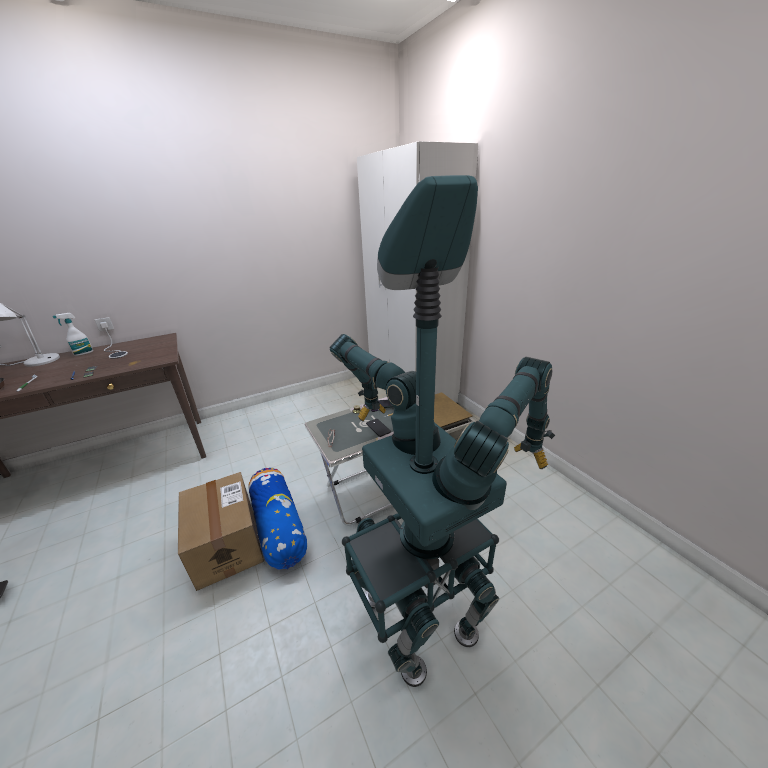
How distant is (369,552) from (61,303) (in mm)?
2468

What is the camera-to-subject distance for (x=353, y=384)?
334.6cm

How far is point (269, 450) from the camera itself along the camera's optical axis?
2510mm

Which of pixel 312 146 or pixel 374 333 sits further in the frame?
pixel 374 333

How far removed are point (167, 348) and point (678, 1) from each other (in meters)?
2.901

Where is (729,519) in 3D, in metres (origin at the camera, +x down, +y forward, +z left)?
(0.580, 1.483, -1.479)

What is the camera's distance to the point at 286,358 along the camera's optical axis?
306.0 centimetres

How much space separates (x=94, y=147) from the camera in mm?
1983

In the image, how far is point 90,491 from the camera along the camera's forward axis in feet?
7.262

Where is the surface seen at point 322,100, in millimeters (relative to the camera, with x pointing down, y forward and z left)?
(-1981, 2420, 430)

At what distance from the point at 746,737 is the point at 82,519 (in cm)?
308.6

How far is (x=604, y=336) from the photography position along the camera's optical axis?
174.8 centimetres

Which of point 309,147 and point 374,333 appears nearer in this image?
point 309,147

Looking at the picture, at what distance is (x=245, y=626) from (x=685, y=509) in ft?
6.756

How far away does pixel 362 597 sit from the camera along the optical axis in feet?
4.089

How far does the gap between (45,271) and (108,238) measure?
0.402m

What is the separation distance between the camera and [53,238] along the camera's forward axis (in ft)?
6.731

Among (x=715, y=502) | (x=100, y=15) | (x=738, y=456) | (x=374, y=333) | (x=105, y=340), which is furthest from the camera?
(x=374, y=333)

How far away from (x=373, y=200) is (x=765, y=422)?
242.4 centimetres

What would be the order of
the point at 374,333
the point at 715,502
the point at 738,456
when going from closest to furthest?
1. the point at 738,456
2. the point at 715,502
3. the point at 374,333

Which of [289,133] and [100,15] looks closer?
[100,15]

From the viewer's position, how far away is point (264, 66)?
219.9cm

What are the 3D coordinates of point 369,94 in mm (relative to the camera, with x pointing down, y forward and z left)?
(-2127, 2545, 107)
